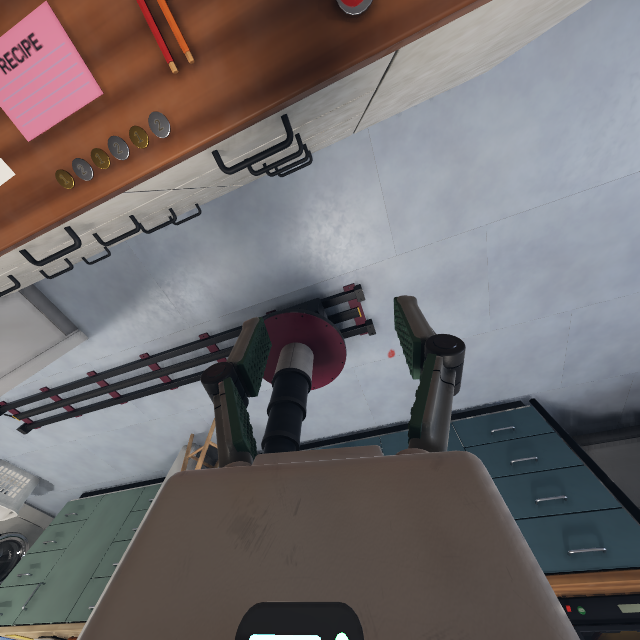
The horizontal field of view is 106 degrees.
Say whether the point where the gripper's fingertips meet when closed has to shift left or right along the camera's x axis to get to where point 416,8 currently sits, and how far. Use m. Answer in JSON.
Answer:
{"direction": "right", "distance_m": 0.091}

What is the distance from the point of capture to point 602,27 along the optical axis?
0.78m

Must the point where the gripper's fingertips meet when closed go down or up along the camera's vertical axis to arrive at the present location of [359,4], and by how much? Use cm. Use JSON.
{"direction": "up", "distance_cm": 31.6}

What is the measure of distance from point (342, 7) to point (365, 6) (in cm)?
2.3

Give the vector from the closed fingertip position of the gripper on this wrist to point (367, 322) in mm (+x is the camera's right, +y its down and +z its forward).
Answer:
(252, 8, 1155)

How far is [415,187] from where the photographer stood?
3.329 ft

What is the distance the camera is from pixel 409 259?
116.7 centimetres

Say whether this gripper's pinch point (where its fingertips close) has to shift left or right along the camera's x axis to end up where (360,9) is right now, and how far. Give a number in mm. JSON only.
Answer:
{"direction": "right", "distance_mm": 34}

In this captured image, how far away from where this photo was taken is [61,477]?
7.612 ft

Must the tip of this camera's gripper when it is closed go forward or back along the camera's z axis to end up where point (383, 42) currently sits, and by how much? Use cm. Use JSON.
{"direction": "forward", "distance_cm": 9.7}

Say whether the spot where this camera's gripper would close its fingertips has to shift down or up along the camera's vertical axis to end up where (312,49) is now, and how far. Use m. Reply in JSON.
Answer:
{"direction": "up", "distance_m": 0.296}

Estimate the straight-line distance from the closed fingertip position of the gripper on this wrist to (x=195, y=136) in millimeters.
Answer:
317

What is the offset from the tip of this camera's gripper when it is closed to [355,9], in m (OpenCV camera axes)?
(0.029, -0.314, 0.082)

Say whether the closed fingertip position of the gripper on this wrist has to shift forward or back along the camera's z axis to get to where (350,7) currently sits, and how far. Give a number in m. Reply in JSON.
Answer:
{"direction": "forward", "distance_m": 0.081}

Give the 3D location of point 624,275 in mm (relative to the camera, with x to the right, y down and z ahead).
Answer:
(1477, -216, 1172)

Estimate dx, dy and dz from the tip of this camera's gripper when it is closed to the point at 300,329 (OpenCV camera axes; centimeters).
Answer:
(-9.3, 3.7, 92.1)

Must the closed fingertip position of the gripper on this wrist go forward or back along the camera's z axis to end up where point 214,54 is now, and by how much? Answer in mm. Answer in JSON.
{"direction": "forward", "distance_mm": 105}

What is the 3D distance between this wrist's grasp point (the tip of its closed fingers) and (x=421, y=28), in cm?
33.6
